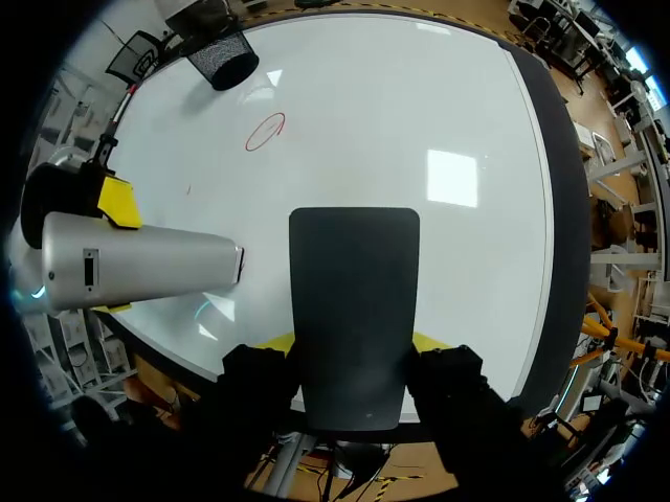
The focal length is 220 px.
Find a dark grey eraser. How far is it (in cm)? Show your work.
Pixel: (355, 303)
Endpoints: (293, 319), (414, 319)
Size in pixels = 414 - 293 = 121 px
True size ≈ 5.1 cm
Distance = focal length * true size / size in pixels = 220 * 5.1 / 121 = 9.3 cm
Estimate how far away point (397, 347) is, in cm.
8.9
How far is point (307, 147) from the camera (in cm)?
20.5
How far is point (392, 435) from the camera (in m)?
0.196
